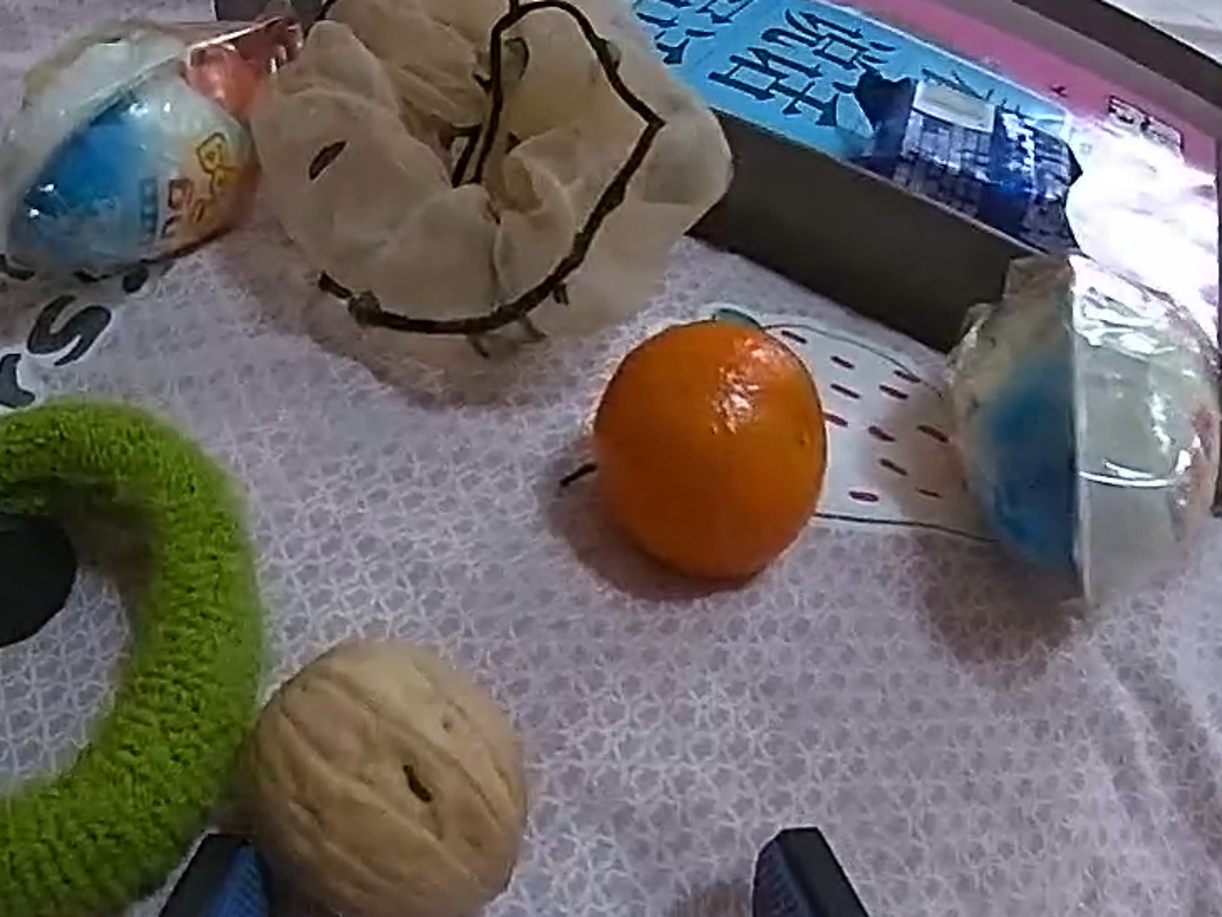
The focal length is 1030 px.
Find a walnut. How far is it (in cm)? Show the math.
Position in the image: (389, 783)
Edge pixels: (247, 741), (525, 834)
Apparent size = sqrt((525 - 247)**2 + (834 - 741)**2) = 293 px
Physical size ~ 3.3 cm
Distance from the camera = focal length * physical size / apparent size = 1030 * 3.3 / 293 = 11.6 cm
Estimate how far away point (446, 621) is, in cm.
14.6
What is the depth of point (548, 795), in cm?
13.3
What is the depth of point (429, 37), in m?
0.19
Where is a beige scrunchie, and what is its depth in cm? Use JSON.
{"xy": [490, 155], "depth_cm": 18.7}
